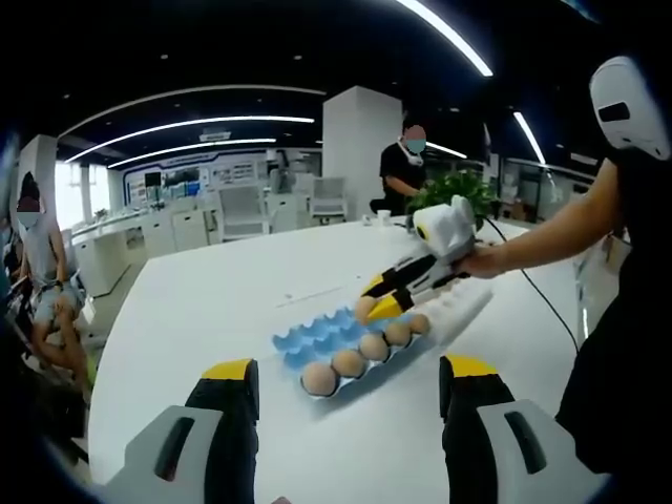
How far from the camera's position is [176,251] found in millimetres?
2020

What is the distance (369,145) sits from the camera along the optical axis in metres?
3.293

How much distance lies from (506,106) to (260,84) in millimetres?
4532

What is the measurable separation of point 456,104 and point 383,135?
5.747ft

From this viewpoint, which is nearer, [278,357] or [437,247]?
[437,247]

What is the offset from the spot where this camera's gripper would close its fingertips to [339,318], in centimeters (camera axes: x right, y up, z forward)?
(-0.5, -6.5, 27.5)

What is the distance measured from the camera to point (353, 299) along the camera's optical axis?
0.508 metres

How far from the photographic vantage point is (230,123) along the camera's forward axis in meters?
4.729

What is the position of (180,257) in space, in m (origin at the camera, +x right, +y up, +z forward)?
(-0.681, -0.008, 0.748)

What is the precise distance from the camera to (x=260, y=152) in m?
6.574

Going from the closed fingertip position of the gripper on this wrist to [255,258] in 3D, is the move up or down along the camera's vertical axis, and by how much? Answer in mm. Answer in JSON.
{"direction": "up", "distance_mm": 40}

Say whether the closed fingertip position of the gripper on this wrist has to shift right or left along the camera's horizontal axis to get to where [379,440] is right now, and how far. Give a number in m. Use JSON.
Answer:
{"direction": "right", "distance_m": 0.045}

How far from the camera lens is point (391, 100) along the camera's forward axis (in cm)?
324.1

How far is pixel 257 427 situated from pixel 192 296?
1.374 feet

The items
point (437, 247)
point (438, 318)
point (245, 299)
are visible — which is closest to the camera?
point (437, 247)

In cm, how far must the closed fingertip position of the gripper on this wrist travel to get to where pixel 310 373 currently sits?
15.9

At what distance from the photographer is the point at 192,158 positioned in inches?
211.52

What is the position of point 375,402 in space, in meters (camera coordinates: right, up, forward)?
(0.043, -0.197, 0.251)

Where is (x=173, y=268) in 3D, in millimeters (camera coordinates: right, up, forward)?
(-626, -45, 648)

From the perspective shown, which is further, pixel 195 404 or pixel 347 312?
pixel 347 312

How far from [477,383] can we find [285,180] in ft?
11.994

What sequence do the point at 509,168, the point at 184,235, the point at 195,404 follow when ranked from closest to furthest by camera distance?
the point at 195,404 → the point at 184,235 → the point at 509,168

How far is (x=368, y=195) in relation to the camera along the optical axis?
3.539 metres

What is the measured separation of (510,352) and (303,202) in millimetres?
2752

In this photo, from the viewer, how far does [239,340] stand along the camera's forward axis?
0.359 meters

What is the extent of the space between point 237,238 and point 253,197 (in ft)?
1.326

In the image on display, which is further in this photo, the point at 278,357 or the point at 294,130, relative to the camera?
the point at 294,130
